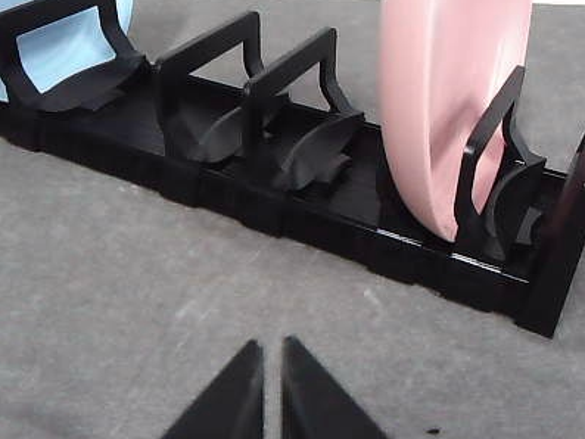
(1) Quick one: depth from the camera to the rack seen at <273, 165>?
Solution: 353 mm.
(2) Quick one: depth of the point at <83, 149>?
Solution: 393 mm.
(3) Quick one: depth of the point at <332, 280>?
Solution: 325 mm.
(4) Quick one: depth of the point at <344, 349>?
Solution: 288 mm.
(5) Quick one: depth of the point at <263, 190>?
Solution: 345 mm.
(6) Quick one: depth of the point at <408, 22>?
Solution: 229 mm.
